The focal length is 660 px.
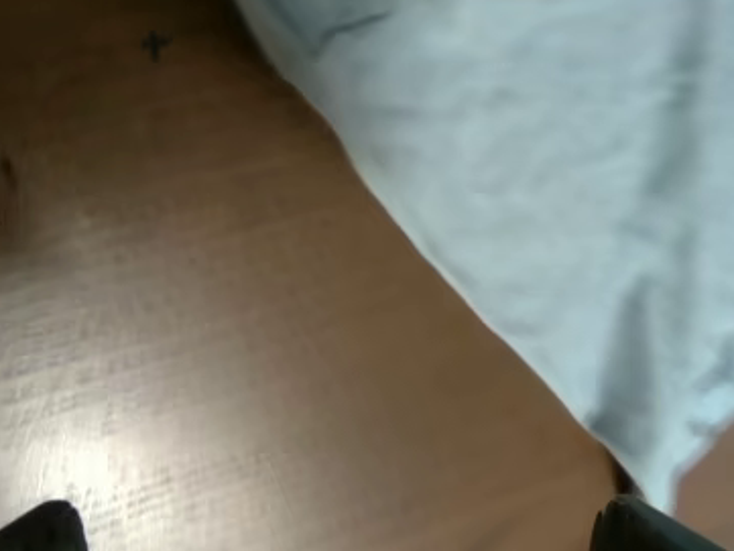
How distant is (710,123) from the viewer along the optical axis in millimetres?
213

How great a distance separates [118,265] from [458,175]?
8.7 cm

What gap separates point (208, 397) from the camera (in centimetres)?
15.6

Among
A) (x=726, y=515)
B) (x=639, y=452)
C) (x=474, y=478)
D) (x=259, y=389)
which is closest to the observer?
(x=259, y=389)

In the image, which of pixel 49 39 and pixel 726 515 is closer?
pixel 49 39

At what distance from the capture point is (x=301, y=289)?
16.1cm

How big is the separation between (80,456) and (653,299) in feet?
0.59

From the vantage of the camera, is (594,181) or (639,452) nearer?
(594,181)

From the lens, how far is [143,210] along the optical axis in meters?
0.14

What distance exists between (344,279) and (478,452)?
0.253 feet

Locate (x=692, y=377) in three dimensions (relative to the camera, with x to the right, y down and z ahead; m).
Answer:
(0.119, 0.038, 0.245)

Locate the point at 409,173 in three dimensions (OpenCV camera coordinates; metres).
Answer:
(0.010, -0.025, 0.165)

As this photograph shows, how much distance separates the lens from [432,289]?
0.18 metres

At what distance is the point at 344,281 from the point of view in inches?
6.52

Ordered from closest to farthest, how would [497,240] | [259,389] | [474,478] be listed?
1. [259,389]
2. [497,240]
3. [474,478]

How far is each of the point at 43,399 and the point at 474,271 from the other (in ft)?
0.37

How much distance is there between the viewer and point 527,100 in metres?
0.18

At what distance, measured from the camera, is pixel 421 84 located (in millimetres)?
161

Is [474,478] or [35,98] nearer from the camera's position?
[35,98]

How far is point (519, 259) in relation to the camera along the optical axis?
0.19 metres

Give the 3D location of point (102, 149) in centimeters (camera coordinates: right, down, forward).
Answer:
(-5.3, -2.5, 13.1)

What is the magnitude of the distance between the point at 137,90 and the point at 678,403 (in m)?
0.21

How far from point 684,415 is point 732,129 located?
0.10 metres
